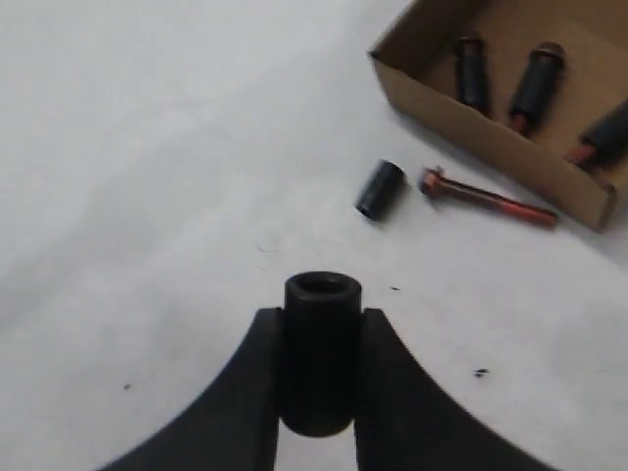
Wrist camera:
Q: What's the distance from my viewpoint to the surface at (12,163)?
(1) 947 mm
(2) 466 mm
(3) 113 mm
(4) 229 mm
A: 2
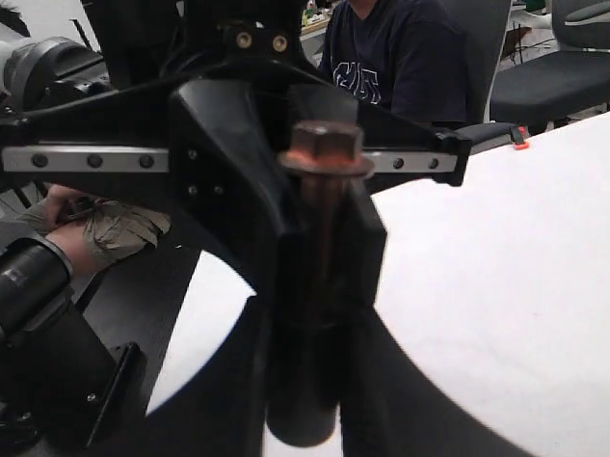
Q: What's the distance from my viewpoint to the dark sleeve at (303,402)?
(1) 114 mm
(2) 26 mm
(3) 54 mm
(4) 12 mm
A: 1
